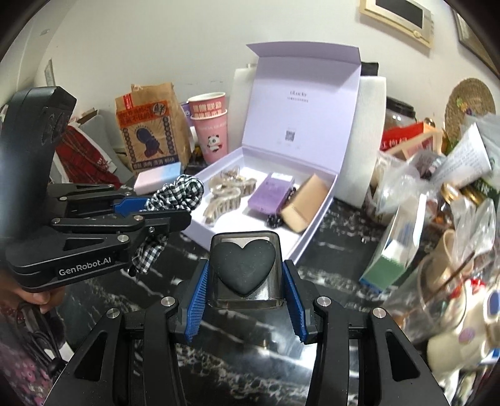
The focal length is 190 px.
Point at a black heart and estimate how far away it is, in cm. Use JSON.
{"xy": [242, 269], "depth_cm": 9.6}
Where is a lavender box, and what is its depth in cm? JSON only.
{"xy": [304, 91], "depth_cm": 30.4}
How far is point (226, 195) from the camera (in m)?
0.33
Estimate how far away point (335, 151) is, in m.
0.31
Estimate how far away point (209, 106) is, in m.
0.36
